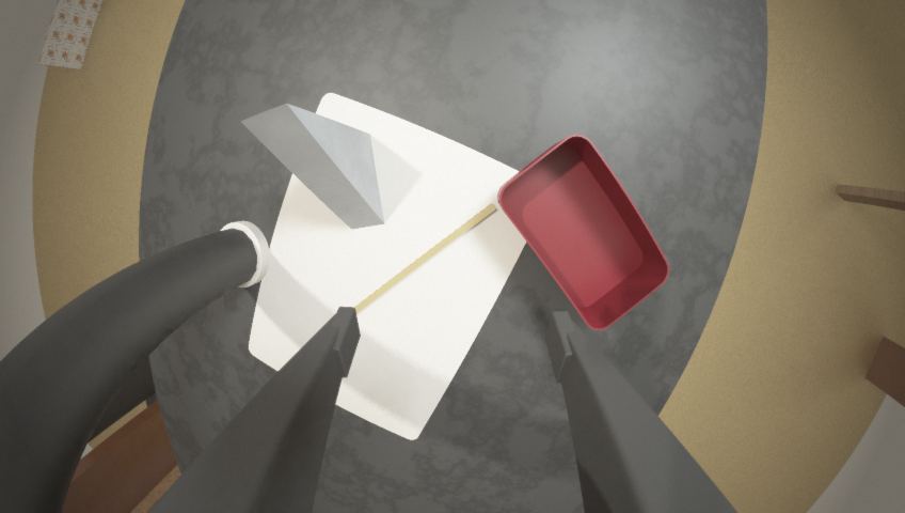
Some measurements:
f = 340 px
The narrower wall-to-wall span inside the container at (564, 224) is 4 inches.
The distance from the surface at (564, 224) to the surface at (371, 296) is 9 inches.
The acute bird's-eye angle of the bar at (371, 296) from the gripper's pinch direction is 39°.
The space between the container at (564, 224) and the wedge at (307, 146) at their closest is 5 inches.
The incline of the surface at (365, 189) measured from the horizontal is 90°.
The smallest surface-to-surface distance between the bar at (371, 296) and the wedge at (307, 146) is 2 inches.
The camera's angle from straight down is 13°.
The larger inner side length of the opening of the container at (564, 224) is 7 inches.
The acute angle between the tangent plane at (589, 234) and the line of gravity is 90°.
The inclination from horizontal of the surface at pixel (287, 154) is 59°.
